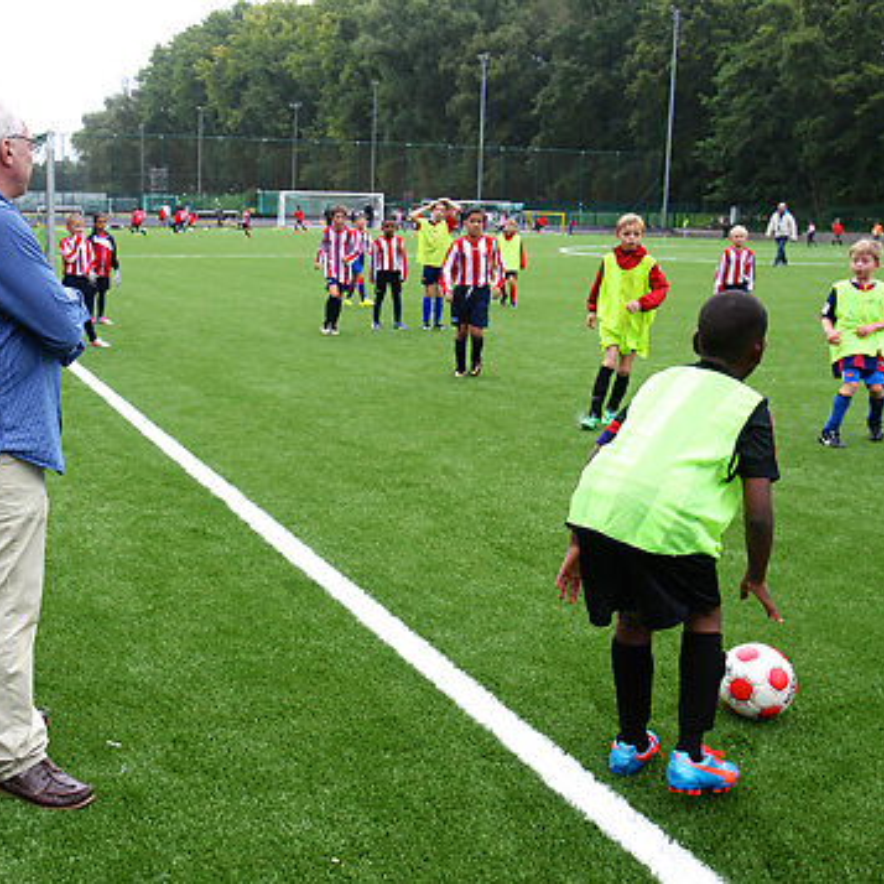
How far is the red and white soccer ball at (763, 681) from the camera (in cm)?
388.5
